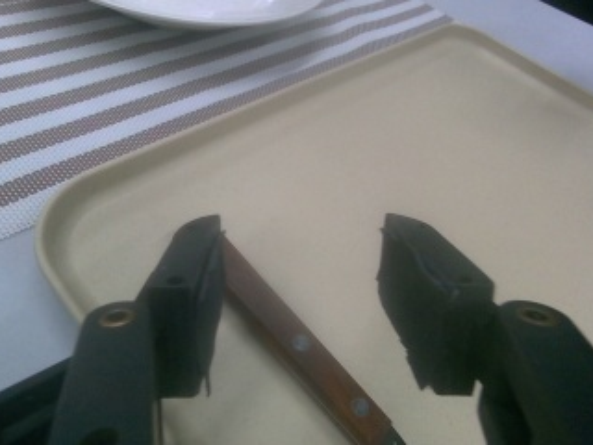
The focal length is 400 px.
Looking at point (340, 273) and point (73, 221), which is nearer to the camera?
point (73, 221)

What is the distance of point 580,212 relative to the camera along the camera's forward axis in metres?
0.248

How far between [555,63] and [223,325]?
0.400m

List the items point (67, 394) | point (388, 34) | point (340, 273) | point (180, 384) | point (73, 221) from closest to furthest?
point (67, 394), point (180, 384), point (73, 221), point (340, 273), point (388, 34)

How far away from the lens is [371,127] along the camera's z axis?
24.4 cm

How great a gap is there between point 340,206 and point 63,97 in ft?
0.490

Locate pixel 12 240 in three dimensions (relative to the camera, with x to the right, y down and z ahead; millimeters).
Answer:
(-107, 7, 142)

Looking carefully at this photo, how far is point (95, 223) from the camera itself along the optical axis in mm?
153

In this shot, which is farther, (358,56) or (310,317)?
(358,56)

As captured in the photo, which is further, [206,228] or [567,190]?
[567,190]

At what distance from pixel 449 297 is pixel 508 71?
0.338 m

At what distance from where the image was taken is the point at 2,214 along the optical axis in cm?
14.8

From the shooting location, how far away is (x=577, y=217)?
0.799ft

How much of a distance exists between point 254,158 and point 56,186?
0.297ft

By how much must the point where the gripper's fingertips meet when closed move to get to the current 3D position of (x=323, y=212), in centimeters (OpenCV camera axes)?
(1.2, -1.2, 7.7)

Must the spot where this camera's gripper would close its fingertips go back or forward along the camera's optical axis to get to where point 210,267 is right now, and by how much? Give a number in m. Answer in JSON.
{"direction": "back", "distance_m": 0.030}

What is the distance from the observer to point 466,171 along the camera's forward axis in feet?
0.796

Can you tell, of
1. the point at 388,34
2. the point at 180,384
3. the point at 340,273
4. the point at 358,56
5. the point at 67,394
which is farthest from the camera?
the point at 388,34

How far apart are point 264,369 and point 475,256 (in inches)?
4.76

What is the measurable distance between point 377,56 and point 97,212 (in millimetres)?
216

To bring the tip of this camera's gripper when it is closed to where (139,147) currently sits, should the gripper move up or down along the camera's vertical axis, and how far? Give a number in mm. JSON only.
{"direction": "up", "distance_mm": 44}

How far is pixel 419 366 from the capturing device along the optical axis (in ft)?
0.277

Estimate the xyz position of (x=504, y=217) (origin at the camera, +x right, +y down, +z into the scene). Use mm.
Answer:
(112, -3, 226)

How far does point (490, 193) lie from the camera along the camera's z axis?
236 millimetres

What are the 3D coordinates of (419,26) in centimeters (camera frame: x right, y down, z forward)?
(10.8, -17.2, 36.2)

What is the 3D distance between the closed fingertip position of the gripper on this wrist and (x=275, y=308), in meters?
0.038

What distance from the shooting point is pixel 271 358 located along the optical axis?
142 millimetres
